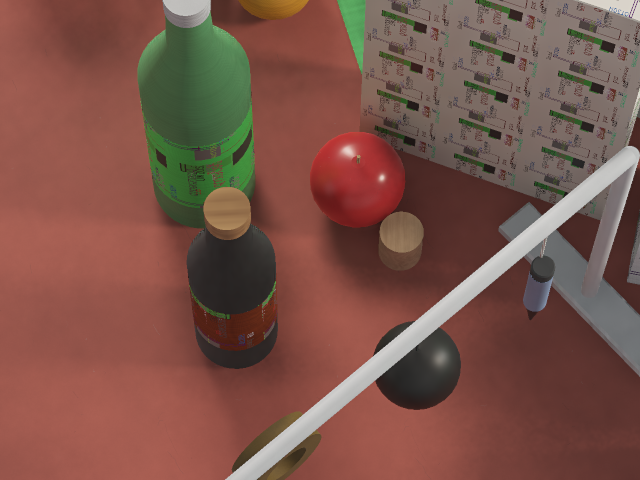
The range from the camera to the cylinder located at 400,241 is 1.79 m.
The bottle located at 196,111 appears at a camera distance of 1.65 m.
From the lens, the ball located at 421,371 is about 1.56 m away.
From the viewpoint of this photo, point 449,197 is 1.84 m away.
The range from the camera to point 372,71 is 1.74 m.
The camera sees point 451,265 at a depth of 1.82 m.
Point 615,27 sits 1.55 m from the camera.
The depth of point 451,111 is 1.76 m.
